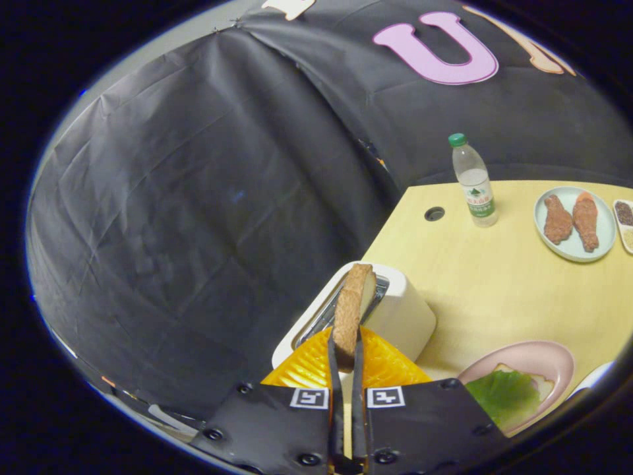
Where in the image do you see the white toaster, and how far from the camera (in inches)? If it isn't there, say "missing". [392, 313], 8.1 inches
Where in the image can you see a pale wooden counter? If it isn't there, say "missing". [501, 291]
